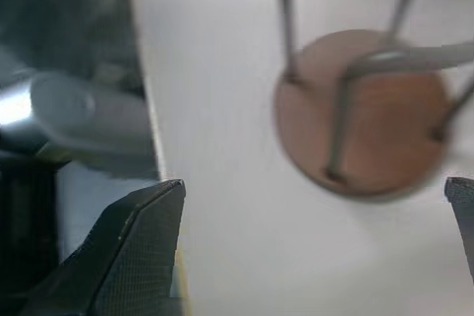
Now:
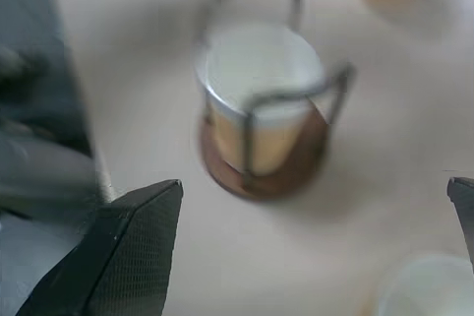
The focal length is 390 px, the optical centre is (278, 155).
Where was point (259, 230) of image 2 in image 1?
[346, 237]
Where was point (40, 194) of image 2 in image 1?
[109, 147]
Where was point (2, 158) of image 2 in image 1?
[70, 106]
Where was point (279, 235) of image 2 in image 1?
[373, 247]
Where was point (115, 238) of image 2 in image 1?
on the gripper
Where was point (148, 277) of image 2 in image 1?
on the gripper
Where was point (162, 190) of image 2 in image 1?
on the gripper
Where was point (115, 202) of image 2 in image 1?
on the gripper
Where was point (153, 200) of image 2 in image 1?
on the gripper
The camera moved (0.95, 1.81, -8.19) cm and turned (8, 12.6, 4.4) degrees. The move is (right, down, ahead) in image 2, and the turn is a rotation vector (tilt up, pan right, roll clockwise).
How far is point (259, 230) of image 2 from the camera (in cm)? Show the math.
Match in image 1: (346, 237)
Lens distortion: small
Without the rotation = (346, 237) rotated by (-8, -12.6, -4.4) degrees = (269, 292)
Parallax in y = 292 − 230 = 62 px
Pixels from centre = 292 − 155 = 137 px
Depth = (focal length × move down − pixels from centre × move ahead) ÷ parallax = (390 × 1.81 − 137 × (-8.19)) ÷ 62 = (705.9 − (-1122.03)) ÷ 62 = 1827.93 ÷ 62 = 29.5 cm
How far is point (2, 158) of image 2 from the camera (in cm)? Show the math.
Match in image 1: (70, 106)
Lens distortion: small
Without the rotation = (70, 106) rotated by (-8, -12.6, -4.4) degrees = (-57, 180)
Parallax in x = -57 − 2 = -59 px
Pixels from centre = -57 − 278 = -335 px
Depth = (focal length × move right − pixels from centre × move ahead) ÷ parallax = (390 × 0.95 − (-335) × (-8.19)) ÷ (-59) = (370.5 − 2743.65) ÷ (-59) = -2373.15 ÷ (-59) = 40.2 cm
